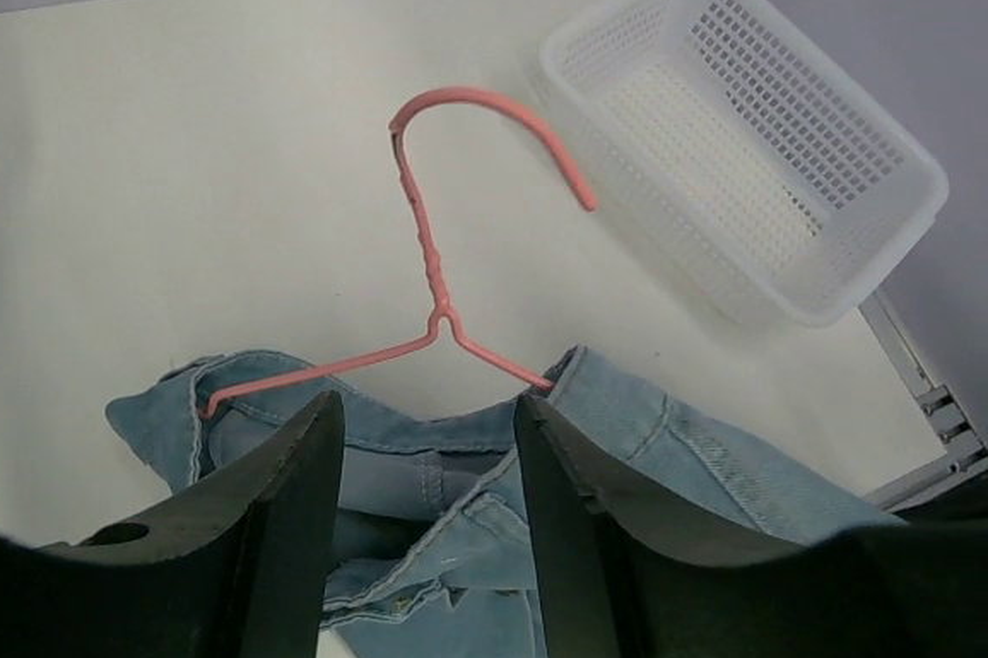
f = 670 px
**Exceeds 20 cm in width: the basket?**
yes

**What's the distance to the denim @ (x=431, y=583) from the camera position?**
28.2 cm

**I'd like the distance from the camera to the basket.**
73.1 cm

